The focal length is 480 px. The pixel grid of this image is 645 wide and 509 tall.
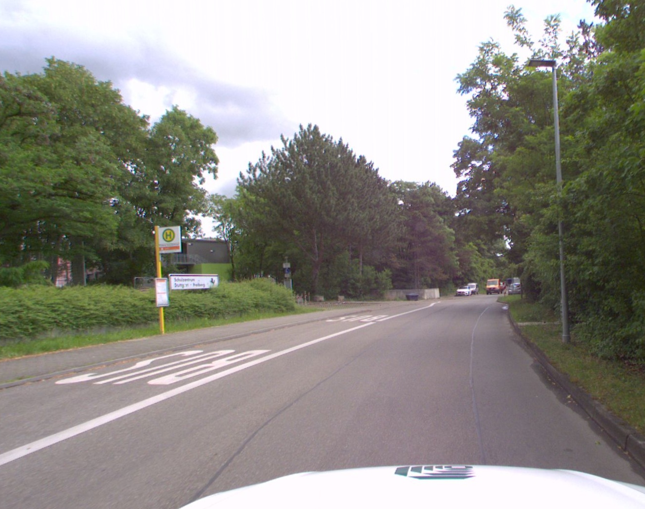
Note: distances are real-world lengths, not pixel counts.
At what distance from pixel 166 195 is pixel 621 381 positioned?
138 ft

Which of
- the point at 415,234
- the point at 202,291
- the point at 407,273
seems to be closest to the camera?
the point at 202,291

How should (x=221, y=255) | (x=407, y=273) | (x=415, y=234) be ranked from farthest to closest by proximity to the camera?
1. (x=221, y=255)
2. (x=407, y=273)
3. (x=415, y=234)

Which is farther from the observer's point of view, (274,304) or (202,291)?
(274,304)

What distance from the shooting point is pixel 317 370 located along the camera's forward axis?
8565mm

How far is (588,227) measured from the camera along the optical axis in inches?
297

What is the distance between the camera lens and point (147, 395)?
7290mm

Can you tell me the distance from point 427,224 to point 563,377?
47.0 m

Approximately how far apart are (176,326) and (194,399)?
11.5 meters

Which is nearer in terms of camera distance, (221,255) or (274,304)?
(274,304)

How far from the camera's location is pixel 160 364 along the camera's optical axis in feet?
33.6

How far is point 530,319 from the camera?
15.4m

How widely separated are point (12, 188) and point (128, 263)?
24.6 m

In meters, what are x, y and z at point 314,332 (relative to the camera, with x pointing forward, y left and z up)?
(16.00, 0.12, -2.55)

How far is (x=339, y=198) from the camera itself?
3859 centimetres

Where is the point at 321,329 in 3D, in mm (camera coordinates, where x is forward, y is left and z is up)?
(17219, -97, -2626)

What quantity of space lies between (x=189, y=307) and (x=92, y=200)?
17.1 metres

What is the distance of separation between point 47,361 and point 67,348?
7.29 ft

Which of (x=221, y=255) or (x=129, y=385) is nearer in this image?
(x=129, y=385)

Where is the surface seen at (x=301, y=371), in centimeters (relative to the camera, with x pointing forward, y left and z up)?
(861, 29, -205)

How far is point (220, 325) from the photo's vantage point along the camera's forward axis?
19.5m

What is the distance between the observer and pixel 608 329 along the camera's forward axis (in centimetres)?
740

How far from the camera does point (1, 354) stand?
12066 mm
